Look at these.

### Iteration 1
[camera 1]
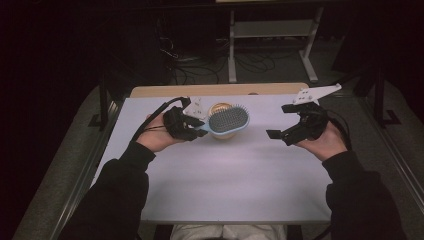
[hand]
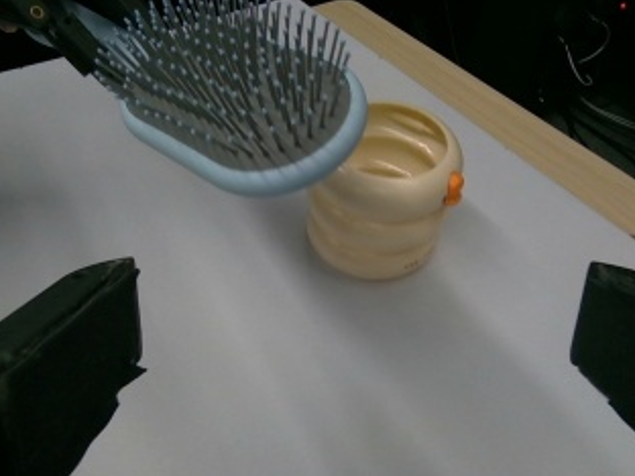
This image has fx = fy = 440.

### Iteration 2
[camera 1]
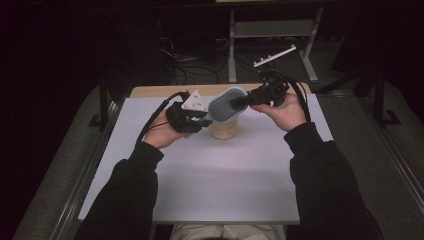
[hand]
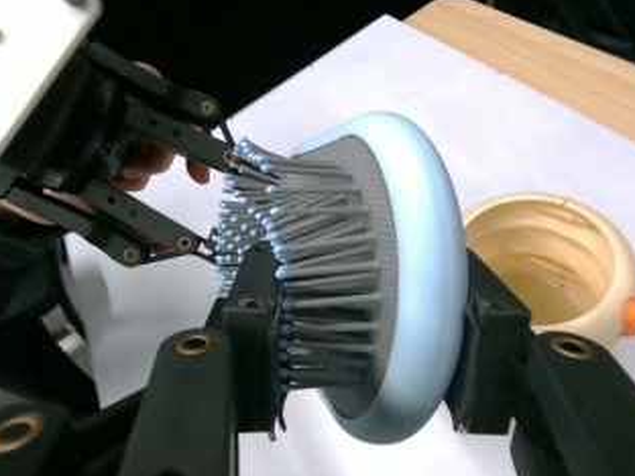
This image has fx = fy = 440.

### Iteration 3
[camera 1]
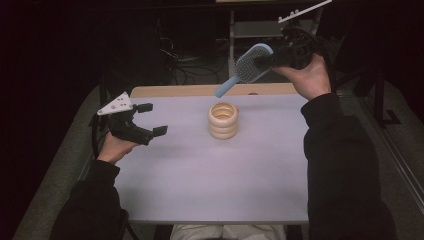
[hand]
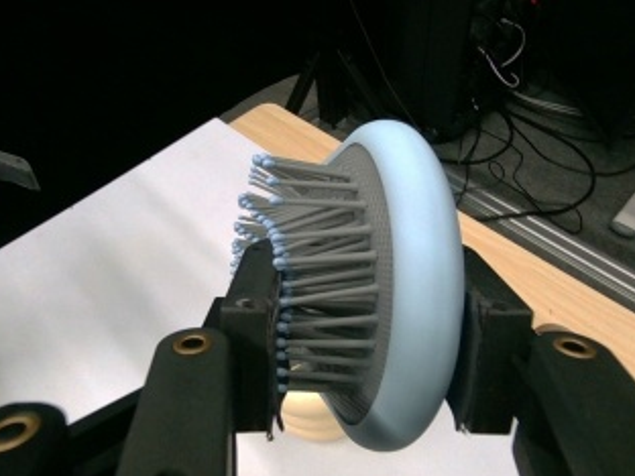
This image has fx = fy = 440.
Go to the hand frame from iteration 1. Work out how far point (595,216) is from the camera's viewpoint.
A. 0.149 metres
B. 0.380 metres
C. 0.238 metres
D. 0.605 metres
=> B
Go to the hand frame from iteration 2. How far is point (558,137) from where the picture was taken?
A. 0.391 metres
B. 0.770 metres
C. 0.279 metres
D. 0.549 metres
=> A
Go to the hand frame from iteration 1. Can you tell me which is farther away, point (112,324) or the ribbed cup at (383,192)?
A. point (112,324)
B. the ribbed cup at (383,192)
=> B
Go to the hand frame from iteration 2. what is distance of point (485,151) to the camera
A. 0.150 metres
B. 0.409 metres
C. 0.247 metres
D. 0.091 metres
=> B
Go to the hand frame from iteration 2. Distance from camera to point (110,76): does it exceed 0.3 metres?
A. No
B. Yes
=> A
